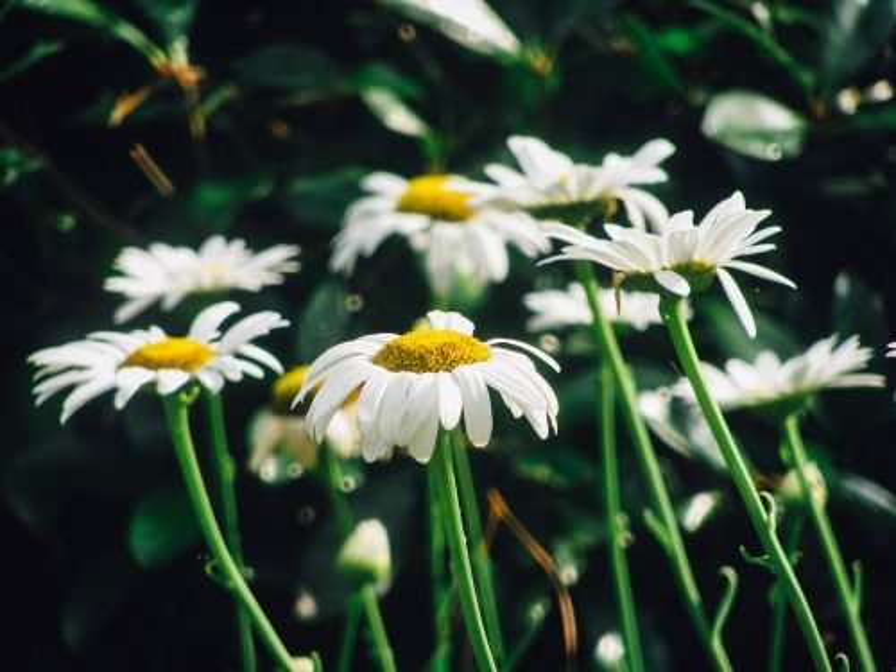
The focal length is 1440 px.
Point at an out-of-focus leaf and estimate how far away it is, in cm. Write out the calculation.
Pixel: (755, 126)
Edges: (706, 112), (805, 138)
Size in pixels = sqrt((805 - 706)**2 + (138 - 112)**2) = 102 px
True size ~ 3.4 cm
Distance from the camera = focal length * true size / size in pixels = 1440 * 3.4 / 102 = 48.0 cm
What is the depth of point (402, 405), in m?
0.318
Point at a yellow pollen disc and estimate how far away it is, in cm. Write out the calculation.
Pixel: (430, 352)
Edges: (373, 359), (488, 348)
Size in pixels = sqrt((488 - 373)**2 + (359 - 348)**2) = 116 px
True size ~ 2.7 cm
Distance from the camera = focal length * true size / size in pixels = 1440 * 2.7 / 116 = 33.5 cm
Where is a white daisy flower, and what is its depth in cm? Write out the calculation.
Pixel: (429, 386)
Edges: (300, 391), (558, 370)
Size in pixels = sqrt((558 - 300)**2 + (391 - 370)**2) = 259 px
True size ~ 5.8 cm
Distance from the camera = focal length * true size / size in pixels = 1440 * 5.8 / 259 = 32.2 cm
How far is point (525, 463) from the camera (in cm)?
49.3
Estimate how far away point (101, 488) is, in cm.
51.6
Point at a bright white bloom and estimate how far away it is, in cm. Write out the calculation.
Pixel: (156, 359)
Edges: (34, 379), (287, 323)
Size in pixels = sqrt((287 - 34)**2 + (379 - 323)**2) = 259 px
True size ~ 6.8 cm
Distance from the camera = focal length * true size / size in pixels = 1440 * 6.8 / 259 = 37.8 cm
